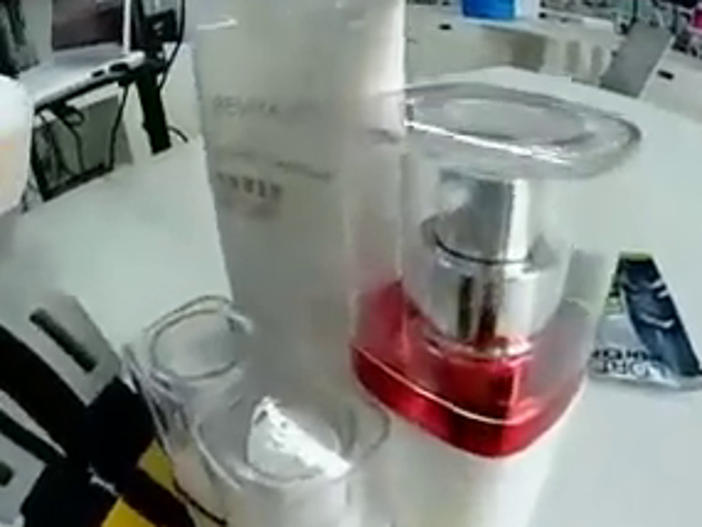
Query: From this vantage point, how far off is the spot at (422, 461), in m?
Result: 0.086
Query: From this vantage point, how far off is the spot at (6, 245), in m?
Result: 0.138
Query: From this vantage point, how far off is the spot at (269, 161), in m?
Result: 0.102
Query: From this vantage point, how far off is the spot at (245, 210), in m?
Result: 0.112
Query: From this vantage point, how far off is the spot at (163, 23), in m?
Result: 3.767
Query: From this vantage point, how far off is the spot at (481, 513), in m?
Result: 0.089
